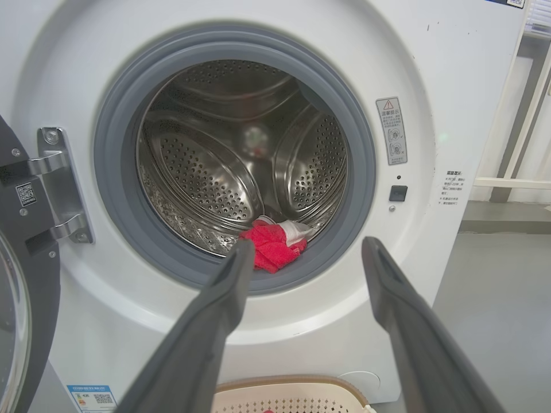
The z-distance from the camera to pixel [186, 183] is 29.4 inches.
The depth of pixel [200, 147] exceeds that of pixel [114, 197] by 14.0 inches.
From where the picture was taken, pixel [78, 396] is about 18.7 inches away.
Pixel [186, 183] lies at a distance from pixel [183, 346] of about 28.1 inches.
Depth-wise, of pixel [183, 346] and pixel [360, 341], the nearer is pixel [183, 346].
